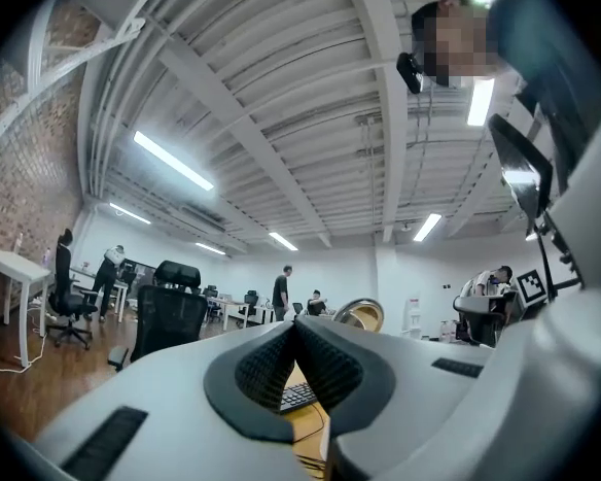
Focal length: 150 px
### Depth reading at point [236, 164]?
2.13 m

### Please compute the straight-line distance between the spot near [359, 313] and point [236, 164].
2.51 m

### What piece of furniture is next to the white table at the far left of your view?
A black office chair

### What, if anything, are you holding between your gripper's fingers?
You don't appear to be holding anything between your gripper's fingers.

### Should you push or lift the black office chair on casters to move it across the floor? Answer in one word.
Push

### Depth-wise, which is further back, the spot near [359, 313] or point [359, 136]?
point [359, 136]

